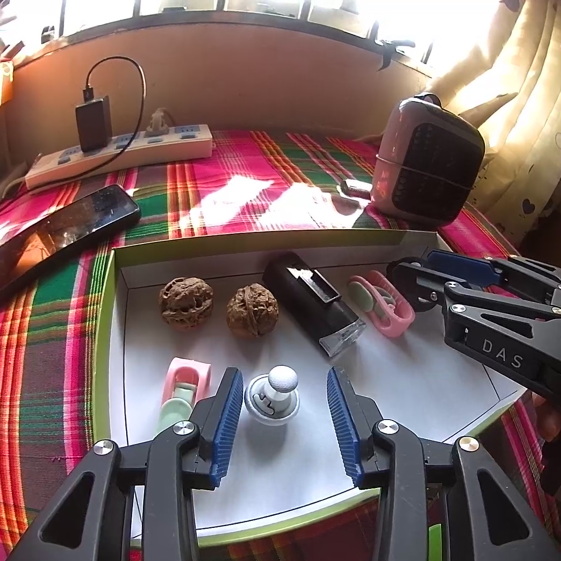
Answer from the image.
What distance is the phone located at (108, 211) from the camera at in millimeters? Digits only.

189

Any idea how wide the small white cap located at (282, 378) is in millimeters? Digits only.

12

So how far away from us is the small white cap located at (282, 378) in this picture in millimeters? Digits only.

106

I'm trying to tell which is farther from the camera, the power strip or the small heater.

power strip

